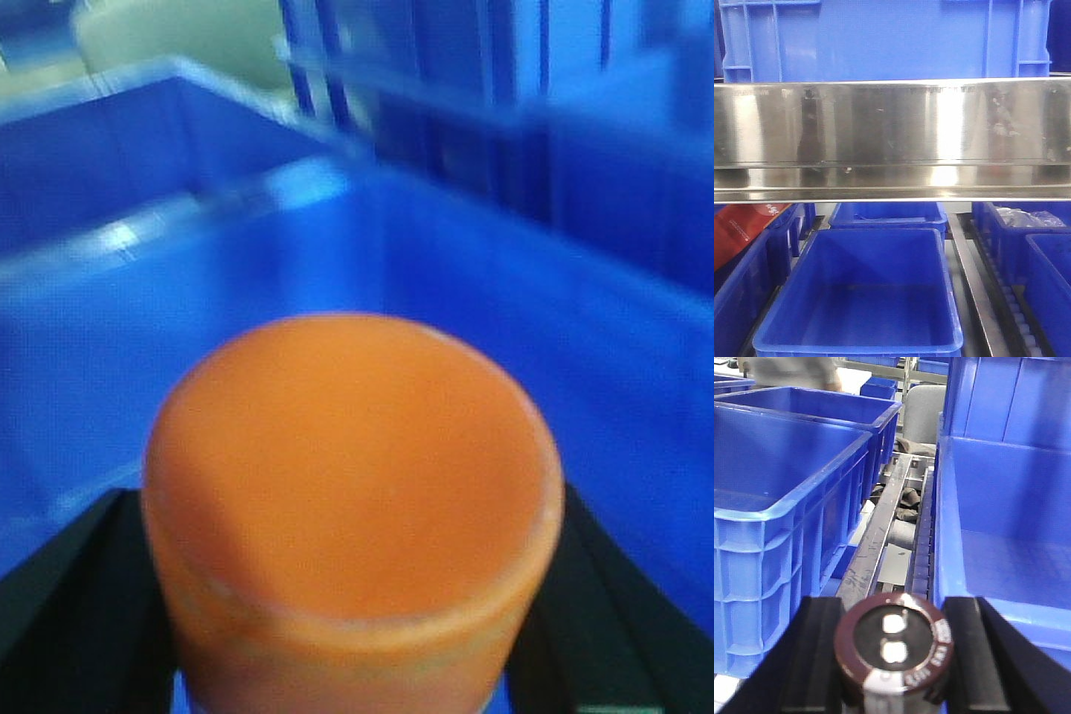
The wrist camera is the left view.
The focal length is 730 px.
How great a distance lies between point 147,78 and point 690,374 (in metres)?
0.728

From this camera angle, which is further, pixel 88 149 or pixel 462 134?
pixel 88 149

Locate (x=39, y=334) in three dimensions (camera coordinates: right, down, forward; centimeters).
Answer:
(-20.3, -1.5, 46.1)

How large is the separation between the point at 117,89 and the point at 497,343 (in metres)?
0.596

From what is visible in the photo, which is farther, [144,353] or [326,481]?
[144,353]

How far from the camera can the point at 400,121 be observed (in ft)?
2.254

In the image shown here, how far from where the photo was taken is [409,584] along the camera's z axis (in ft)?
0.242

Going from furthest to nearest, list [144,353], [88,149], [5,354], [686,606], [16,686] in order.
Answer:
[88,149] > [144,353] > [5,354] > [686,606] > [16,686]

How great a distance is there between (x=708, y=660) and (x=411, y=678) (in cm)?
2.9

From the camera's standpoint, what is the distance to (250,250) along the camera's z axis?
522mm

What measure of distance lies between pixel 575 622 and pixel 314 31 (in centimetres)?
77.1

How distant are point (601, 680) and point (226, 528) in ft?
0.128

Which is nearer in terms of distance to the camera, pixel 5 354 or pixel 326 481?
pixel 326 481

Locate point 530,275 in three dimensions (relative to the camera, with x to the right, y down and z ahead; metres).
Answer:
(0.097, -0.046, 0.416)

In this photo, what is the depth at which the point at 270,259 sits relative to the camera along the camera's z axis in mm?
534

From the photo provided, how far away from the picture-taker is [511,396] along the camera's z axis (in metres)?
0.091

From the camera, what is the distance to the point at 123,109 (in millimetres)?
843

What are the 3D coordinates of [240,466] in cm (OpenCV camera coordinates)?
(-1.3, 1.2, 8.2)

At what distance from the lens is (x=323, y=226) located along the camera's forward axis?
54.6 centimetres

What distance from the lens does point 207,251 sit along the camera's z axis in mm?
504

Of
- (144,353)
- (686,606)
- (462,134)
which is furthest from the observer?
(462,134)

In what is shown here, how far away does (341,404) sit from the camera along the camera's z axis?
0.289ft

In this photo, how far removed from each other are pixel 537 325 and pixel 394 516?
14.19 inches
